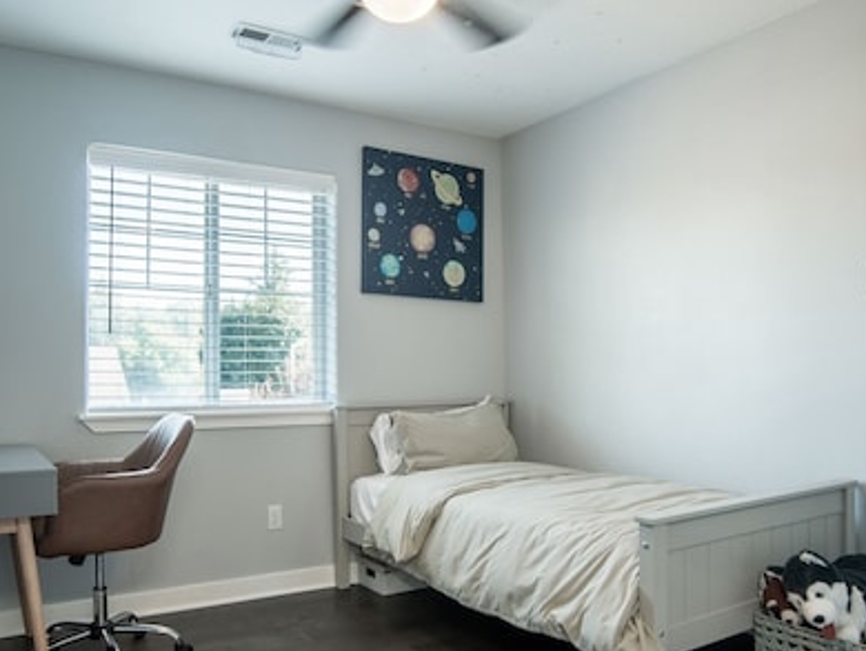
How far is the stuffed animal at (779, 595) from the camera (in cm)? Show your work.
Opposite edges: (771, 565), (794, 625)
Actual size ≈ 20.5 cm
Size in the image = √((794 - 771)² + (625 - 565)²) = 64 px
Focal length ≈ 740 px
Depth = focal length · actual size / size in the image = 740 · 20.5 / 64 = 237.0 cm
